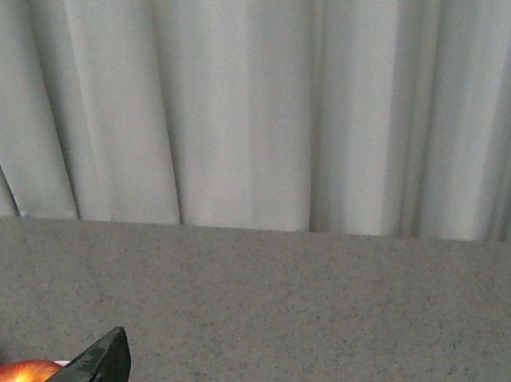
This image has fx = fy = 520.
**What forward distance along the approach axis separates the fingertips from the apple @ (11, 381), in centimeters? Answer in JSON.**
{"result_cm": 17.6}

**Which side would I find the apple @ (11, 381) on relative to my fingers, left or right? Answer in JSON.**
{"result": "left"}

